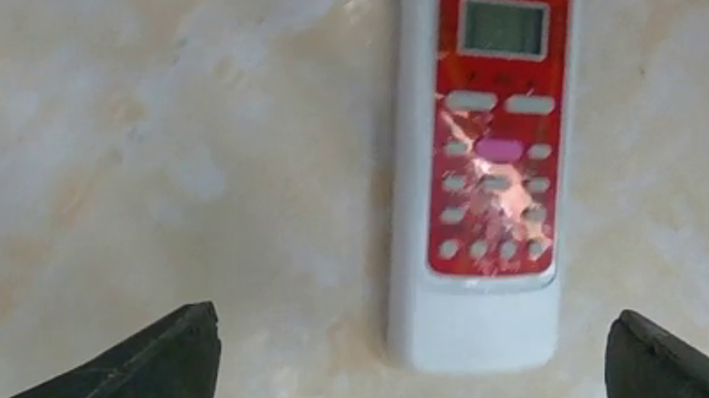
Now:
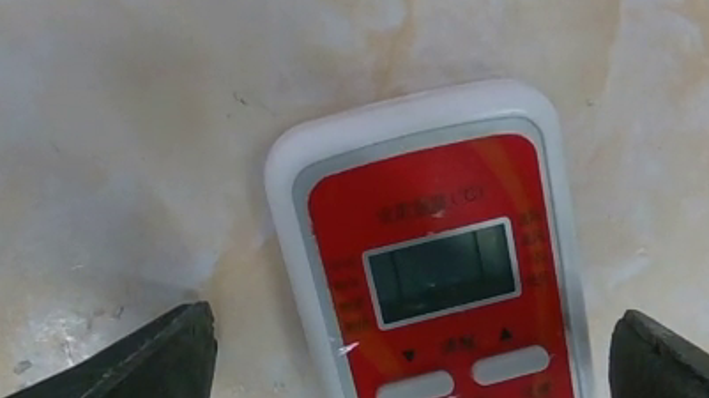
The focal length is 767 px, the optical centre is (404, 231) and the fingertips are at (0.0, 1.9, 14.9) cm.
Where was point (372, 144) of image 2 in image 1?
out of view
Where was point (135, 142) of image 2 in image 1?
out of view
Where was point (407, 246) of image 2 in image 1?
[489, 2]
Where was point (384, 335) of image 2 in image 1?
[459, 57]
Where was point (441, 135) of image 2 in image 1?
out of view
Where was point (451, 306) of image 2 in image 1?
[504, 51]
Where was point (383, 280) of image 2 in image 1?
[468, 19]
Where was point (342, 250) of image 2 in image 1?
out of view
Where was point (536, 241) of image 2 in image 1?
[560, 28]
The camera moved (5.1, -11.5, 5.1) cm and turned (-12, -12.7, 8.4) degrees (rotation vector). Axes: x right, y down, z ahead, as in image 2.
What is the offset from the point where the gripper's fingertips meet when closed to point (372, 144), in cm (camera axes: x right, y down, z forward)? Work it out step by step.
In image 1: out of view, so can't triangulate
Estimated depth ≈ 13.7 cm
Right of the camera = (x - centre x) * depth / focal length = (372 - 404) * 13.7 / 767 = -0.6 cm
Down from the camera = (y - centre y) * depth / focal length = (144 - 231) * 13.7 / 767 = -1.6 cm
Offset = (right, down, depth) - fingertips = (-0.6, -1.6, 13.7) - (0.0, 1.9, 14.9) = (-0.6, -3.5, -1.2) cm
Would the fingertips close on that exact spot? no
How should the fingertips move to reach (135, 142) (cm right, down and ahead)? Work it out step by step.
In image 1: out of view, so can't triangulate
Estimated depth ≈ 14.1 cm
Right of the camera = (x - centre x) * depth / focal length = (135 - 404) * 14.1 / 767 = -4.9 cm
Down from the camera = (y - centre y) * depth / focal length = (142 - 231) * 14.1 / 767 = -1.6 cm
Offset = (right, down, depth) - fingertips = (-4.9, -1.6, 14.1) - (0.0, 1.9, 14.9) = (-4.9, -3.5, -0.8) cm
Would the fingertips close on that exact spot? no
